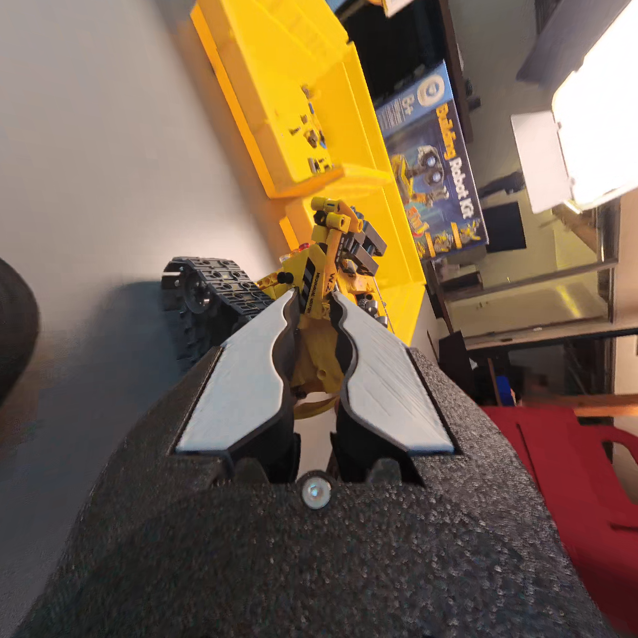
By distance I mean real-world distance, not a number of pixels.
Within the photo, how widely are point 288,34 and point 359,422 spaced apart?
0.501 m

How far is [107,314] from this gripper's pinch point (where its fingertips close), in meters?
0.129

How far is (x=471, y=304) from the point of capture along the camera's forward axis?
453.0 cm

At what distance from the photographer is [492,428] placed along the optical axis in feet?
0.223

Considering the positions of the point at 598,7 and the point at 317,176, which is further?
the point at 598,7

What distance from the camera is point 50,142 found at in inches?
6.16

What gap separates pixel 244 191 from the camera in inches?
11.51

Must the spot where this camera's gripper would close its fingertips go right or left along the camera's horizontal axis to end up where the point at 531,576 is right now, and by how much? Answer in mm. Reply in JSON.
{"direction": "right", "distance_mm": 33}

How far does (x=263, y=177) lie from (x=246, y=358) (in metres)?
0.291

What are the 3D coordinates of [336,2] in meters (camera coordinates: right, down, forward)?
(0.179, -3.253, 2.748)

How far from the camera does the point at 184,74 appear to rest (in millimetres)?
254

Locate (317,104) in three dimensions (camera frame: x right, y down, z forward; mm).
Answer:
(-3, -394, 493)

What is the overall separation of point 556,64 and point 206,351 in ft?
2.186

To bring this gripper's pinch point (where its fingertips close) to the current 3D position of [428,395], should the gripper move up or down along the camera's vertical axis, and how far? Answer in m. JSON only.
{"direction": "down", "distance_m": 0.036}

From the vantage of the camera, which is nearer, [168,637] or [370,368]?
[168,637]

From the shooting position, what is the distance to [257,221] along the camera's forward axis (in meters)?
0.300

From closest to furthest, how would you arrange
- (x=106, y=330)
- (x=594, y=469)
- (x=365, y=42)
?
(x=106, y=330), (x=594, y=469), (x=365, y=42)

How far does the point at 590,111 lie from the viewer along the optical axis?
0.412 meters

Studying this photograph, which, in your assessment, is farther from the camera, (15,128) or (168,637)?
(15,128)

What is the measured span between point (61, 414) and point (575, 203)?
0.729m

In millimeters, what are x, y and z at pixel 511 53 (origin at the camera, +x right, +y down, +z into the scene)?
(1961, -2711, 2731)

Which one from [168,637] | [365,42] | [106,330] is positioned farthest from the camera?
[365,42]

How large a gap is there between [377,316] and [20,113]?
0.235m

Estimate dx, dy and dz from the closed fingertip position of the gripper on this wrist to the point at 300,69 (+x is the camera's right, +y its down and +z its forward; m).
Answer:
(-0.029, -0.388, 0.279)

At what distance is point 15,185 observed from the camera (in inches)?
5.50

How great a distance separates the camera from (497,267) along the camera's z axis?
3.986 metres

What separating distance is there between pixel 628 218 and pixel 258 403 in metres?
4.894
